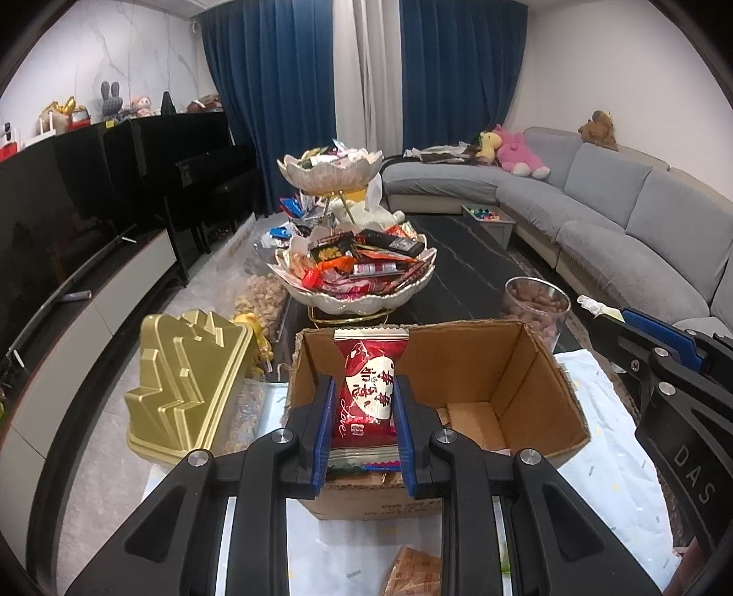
In this picture, how far from the camera is point (374, 492) in centimeters? Roughly is fine. Say it as you would aloud. Answer: fifteen centimetres
How far does the camera sit from point (240, 139) in centimeters? Roughly is fine. Say it as you would aloud. Answer: two hundred four centimetres
point (314, 234) further from lens than point (374, 286) Answer: yes
how far apart point (240, 139) and point (414, 116)
Report lengths in centimeters. Roughly is fine. Say it as you would aloud. Answer: one hundred fifty-seven centimetres
distance from point (322, 129) to point (325, 131) in centimeters? Roughly is fine. Say it as you would aloud. Answer: four centimetres
depth from camera for point (325, 131)
Report lengths in centimeters. Roughly is fine. Say it as you would aloud. Answer: two hundred three centimetres
I want to know how far point (374, 492) is from point (374, 286). Report lengths in centimeters. Roughly is fine. Say it as you would aloud. Answer: thirty-two centimetres
Quick one: depth of point (414, 116) in centimeters? Roughly is fine. Say it as you would aloud. Answer: two hundred centimetres
